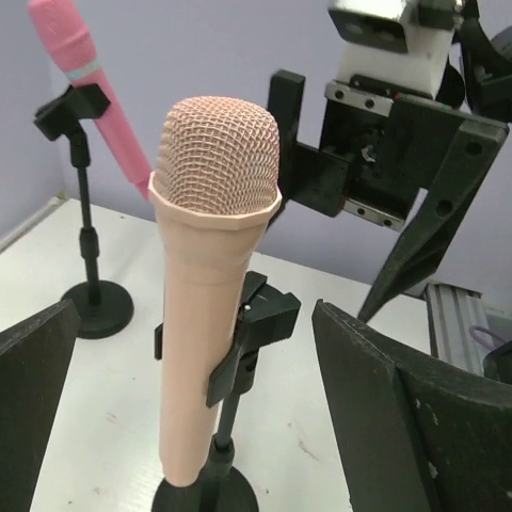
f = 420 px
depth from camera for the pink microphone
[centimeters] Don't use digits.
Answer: Thirty-seven centimetres
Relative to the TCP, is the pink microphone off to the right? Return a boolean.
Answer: False
